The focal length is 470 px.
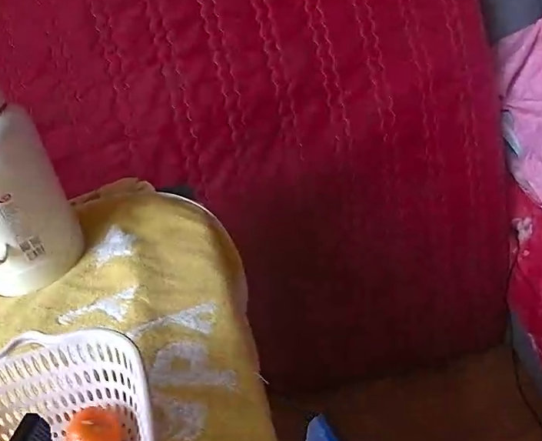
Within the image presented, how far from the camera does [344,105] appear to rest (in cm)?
92.7

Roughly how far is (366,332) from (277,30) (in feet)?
2.273

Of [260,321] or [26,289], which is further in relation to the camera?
[260,321]

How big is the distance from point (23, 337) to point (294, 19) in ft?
2.607

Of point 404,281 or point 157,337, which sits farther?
point 404,281

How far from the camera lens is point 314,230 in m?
0.990

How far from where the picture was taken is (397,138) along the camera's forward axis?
95.6 cm

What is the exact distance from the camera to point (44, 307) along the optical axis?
1.344 feet

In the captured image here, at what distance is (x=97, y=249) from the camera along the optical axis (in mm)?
478

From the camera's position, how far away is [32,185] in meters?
0.413

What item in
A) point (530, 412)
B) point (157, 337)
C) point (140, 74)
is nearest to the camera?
point (157, 337)

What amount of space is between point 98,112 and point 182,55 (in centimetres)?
20.0

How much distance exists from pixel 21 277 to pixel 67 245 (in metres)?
0.059

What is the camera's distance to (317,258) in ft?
3.307

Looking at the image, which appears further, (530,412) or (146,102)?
(530,412)

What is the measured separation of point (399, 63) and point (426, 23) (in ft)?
0.380

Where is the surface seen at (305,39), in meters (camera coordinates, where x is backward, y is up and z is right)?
(-0.889, 0.357, 0.080)

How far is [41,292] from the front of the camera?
435 mm

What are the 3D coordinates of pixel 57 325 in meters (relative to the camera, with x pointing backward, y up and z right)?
(-0.388, -0.092, -0.192)

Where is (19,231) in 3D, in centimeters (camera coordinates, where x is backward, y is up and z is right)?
(-41.0, -0.4, -24.0)

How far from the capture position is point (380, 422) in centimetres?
101.5

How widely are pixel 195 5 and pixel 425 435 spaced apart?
1.030 metres

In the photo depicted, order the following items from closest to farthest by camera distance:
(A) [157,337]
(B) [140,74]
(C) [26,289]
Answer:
(A) [157,337]
(C) [26,289]
(B) [140,74]
